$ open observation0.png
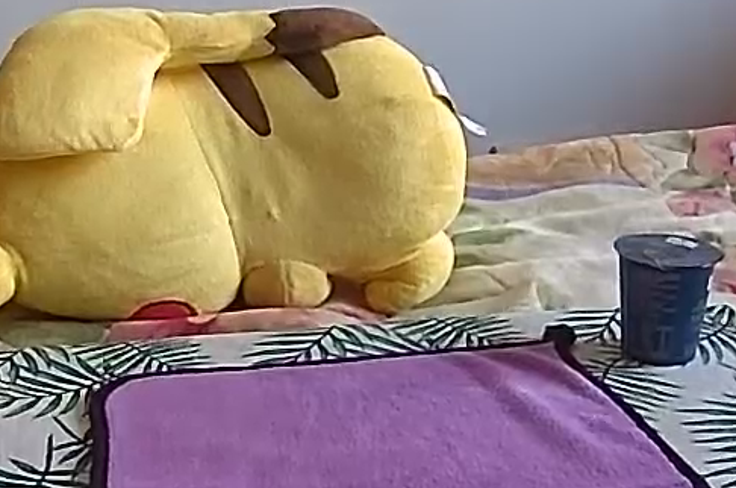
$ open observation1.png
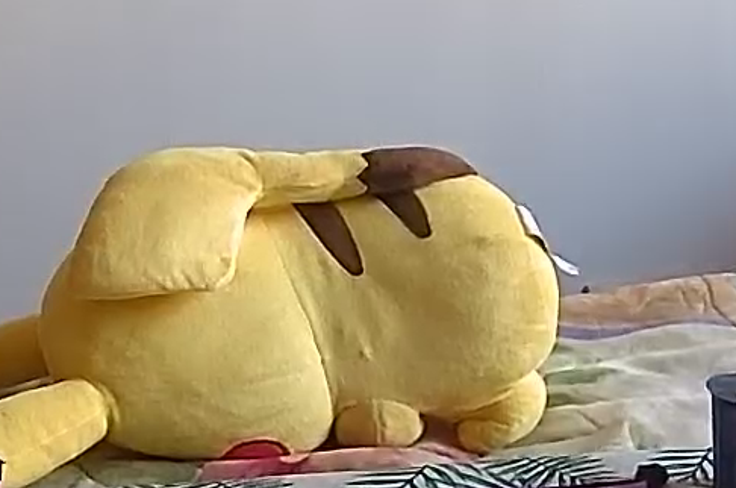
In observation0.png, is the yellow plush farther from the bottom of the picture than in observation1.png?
yes

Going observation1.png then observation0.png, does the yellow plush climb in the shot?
yes

